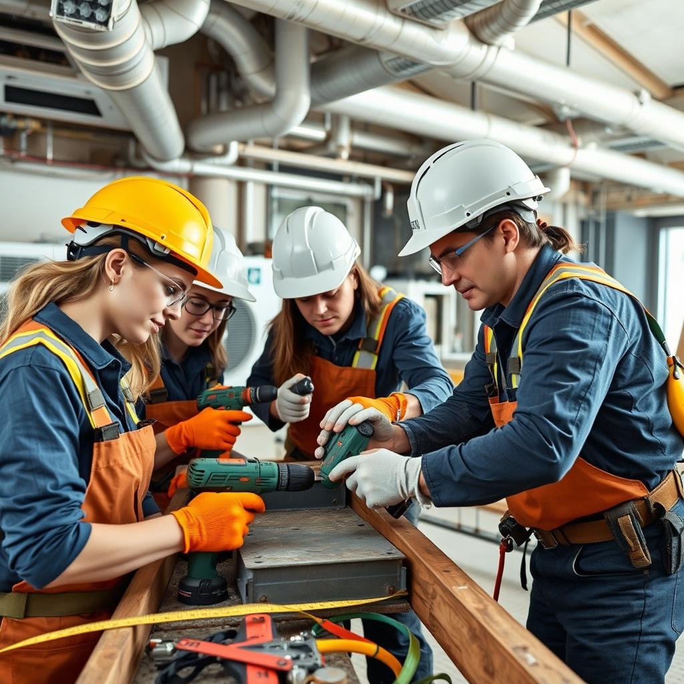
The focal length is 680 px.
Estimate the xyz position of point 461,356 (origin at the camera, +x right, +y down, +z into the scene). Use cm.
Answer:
(92, 11, 523)

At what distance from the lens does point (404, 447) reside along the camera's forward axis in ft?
5.11

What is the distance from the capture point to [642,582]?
121cm

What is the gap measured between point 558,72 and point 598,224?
3650mm

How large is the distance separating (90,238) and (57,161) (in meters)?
3.24

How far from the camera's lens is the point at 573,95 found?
344 centimetres

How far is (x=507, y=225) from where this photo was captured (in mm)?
1259

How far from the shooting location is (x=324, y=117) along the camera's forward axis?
4703 mm

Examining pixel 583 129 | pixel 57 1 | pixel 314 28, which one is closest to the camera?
pixel 57 1

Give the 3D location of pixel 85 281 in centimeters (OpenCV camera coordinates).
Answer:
(-44, -10, 116)

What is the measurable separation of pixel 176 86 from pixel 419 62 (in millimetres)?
2019

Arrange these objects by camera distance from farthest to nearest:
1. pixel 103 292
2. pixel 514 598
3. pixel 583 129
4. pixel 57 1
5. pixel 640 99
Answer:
pixel 583 129 > pixel 640 99 > pixel 514 598 > pixel 57 1 > pixel 103 292

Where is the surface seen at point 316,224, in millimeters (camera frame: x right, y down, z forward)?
(-76, -358, 2078)

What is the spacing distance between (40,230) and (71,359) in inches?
137

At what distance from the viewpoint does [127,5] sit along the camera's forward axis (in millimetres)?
2137

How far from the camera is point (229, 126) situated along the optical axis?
147 inches

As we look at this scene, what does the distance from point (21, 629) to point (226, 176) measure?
3693 mm

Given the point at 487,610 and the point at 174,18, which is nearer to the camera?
the point at 487,610

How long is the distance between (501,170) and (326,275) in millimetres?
814

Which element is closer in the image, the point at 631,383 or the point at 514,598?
the point at 631,383

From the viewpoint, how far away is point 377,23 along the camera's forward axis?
8.41 ft

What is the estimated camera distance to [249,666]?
2.89ft

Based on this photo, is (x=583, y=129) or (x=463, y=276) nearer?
(x=463, y=276)
